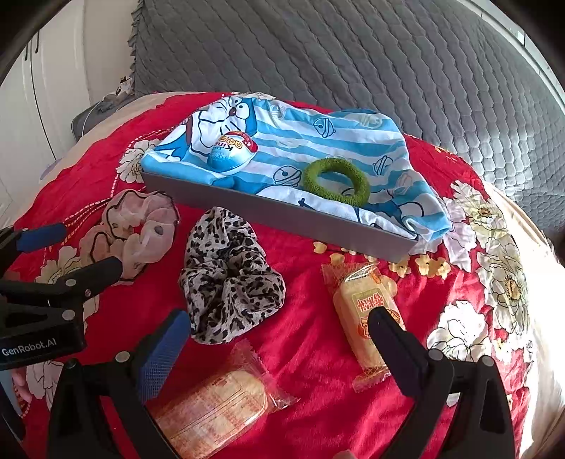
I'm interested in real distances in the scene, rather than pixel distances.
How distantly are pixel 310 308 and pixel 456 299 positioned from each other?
0.488 ft

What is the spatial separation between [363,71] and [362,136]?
296mm

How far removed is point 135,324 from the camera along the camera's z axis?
0.460ft

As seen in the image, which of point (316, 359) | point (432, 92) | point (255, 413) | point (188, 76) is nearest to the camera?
point (255, 413)

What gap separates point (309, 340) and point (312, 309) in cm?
2.4

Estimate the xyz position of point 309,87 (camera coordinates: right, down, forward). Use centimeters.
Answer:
(7.5, -41.0, 44.6)

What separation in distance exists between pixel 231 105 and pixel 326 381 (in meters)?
0.398

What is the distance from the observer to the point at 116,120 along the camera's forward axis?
0.364 metres

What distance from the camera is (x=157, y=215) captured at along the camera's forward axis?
0.577 feet

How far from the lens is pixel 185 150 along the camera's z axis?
247 millimetres

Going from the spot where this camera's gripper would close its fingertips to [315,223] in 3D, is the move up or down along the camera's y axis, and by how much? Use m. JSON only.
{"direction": "up", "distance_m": 0.057}

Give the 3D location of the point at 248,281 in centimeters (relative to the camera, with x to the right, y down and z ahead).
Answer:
(-2.2, 2.3, 14.4)

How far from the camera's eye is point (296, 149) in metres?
0.287

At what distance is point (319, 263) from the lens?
186 mm

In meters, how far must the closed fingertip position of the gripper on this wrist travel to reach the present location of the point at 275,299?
0.007

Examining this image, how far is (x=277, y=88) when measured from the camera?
1.521 ft

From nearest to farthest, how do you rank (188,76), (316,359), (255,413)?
(255,413) → (316,359) → (188,76)

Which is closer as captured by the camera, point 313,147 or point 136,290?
point 136,290

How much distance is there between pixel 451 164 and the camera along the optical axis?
321 millimetres

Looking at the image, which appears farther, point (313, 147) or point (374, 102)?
point (374, 102)

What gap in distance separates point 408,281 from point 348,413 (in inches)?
5.08

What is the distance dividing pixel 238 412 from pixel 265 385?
0.025 meters

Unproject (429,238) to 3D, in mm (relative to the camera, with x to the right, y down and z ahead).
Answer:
(135, -7, 163)

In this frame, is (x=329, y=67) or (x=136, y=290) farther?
(x=329, y=67)

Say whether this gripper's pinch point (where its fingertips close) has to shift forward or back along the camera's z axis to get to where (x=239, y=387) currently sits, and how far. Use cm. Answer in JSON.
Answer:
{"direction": "back", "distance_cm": 2.2}

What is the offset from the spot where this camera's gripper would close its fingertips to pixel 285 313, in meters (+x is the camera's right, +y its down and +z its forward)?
(0.002, 0.013, 0.027)

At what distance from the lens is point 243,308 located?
0.462 ft
